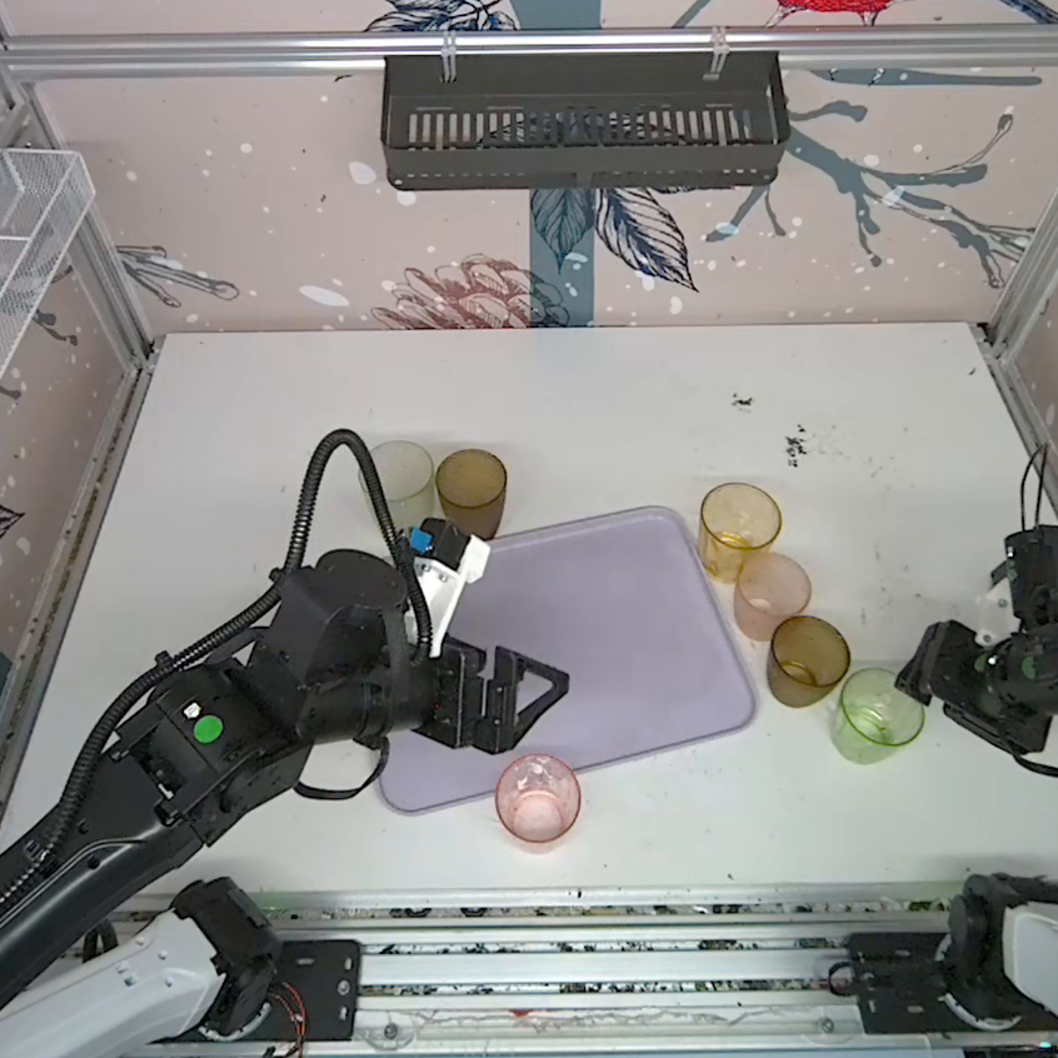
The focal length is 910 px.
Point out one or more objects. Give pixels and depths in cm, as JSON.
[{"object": "brown textured short glass", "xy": [808, 655], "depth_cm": 89.4}, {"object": "pink clear glass", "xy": [538, 802], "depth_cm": 83.8}]
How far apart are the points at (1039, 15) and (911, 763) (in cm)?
76.6
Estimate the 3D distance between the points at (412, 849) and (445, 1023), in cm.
14.2
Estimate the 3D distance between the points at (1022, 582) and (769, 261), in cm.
61.5
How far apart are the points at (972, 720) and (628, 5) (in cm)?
74.3
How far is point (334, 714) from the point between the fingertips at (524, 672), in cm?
18.2
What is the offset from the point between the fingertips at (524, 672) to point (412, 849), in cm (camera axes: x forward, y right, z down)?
13.5, -10.3, 20.1
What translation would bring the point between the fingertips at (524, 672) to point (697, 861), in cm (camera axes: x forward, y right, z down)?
11.0, 15.3, 19.9
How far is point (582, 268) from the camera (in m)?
1.189
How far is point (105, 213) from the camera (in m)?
1.114
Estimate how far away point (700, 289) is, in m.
1.226
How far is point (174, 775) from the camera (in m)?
0.494
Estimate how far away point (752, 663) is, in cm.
93.0
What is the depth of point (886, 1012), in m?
0.729
